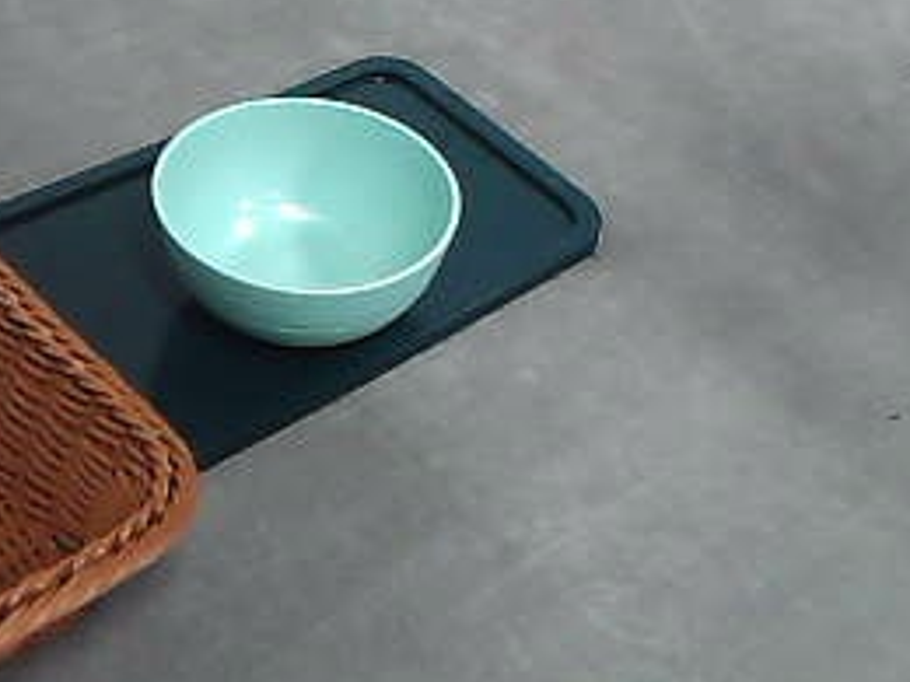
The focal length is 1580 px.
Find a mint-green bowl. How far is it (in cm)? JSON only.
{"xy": [306, 211], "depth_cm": 68.0}
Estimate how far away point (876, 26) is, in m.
0.898
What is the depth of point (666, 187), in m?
0.763
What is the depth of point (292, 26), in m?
0.811
